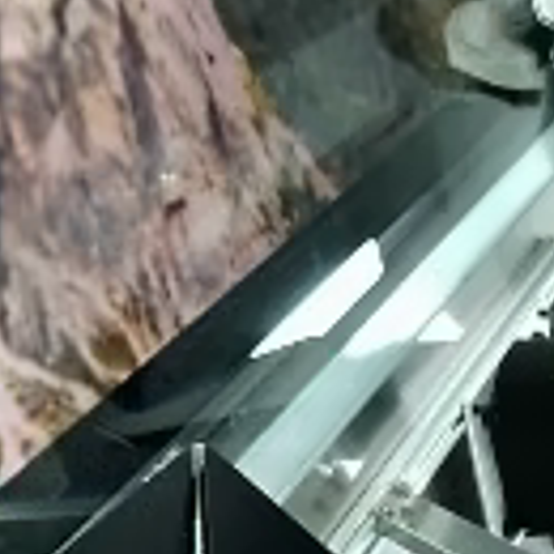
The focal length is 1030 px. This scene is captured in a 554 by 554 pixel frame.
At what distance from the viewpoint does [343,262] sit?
603 millimetres

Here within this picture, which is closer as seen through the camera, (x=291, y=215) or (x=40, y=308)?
(x=40, y=308)

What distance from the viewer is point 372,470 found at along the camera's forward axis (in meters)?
0.620

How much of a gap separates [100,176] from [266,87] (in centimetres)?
13.2

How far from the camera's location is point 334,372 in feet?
1.923

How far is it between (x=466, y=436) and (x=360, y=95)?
0.777ft

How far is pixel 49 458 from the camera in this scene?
411 millimetres

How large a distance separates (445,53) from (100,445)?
1.267 ft

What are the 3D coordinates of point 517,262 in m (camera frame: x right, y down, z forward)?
(0.186, -0.011, 0.814)

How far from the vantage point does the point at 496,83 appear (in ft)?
2.498

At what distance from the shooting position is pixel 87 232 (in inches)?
16.76

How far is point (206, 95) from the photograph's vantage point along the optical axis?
1.603 feet

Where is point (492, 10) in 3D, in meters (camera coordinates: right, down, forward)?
(0.151, -0.188, 0.748)

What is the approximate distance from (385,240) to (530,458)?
7.39 inches

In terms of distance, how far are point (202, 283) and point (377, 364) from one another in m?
0.163

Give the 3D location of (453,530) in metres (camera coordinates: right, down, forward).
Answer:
(0.098, 0.141, 0.573)

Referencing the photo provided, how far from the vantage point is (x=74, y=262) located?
420mm

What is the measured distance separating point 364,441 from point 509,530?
0.590 ft

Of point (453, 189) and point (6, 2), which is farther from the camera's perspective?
point (453, 189)

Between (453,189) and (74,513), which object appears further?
(453,189)

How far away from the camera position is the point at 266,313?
21.26 inches
